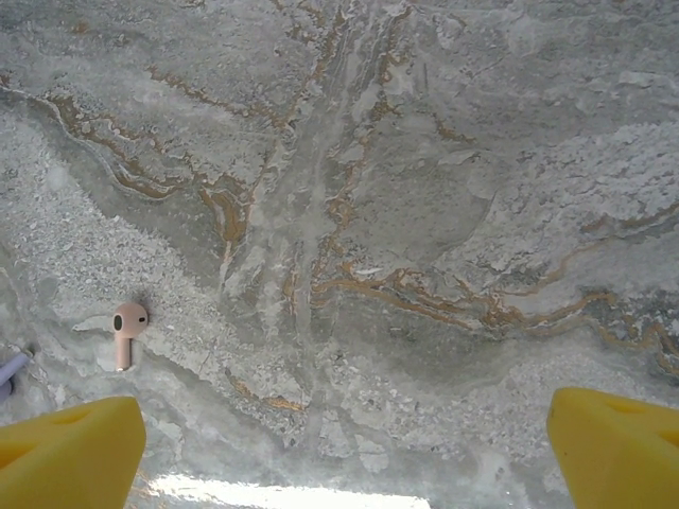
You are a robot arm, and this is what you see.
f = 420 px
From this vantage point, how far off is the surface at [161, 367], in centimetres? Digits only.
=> 18.9
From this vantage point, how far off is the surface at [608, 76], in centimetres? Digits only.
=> 15.8
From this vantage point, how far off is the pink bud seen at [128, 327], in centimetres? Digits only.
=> 18.5
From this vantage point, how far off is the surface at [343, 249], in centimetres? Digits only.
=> 17.5
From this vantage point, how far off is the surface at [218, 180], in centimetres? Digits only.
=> 18.7
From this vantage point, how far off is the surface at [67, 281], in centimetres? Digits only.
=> 19.9
